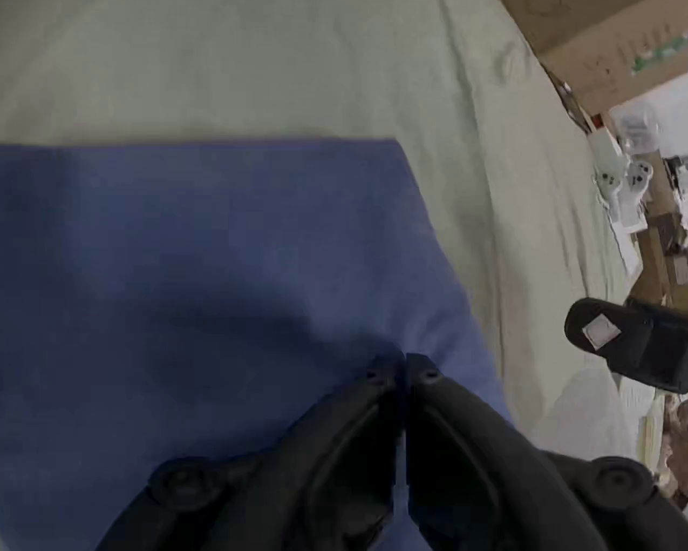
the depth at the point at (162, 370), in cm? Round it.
It's roughly 9 centimetres from the lens.
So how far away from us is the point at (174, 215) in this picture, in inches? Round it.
That's 4 inches.
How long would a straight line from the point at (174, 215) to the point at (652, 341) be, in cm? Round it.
About 25 centimetres.
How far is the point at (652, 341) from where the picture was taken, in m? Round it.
0.12 metres, roughly.
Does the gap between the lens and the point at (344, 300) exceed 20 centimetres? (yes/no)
no
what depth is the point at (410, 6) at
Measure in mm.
It's 226 millimetres away.
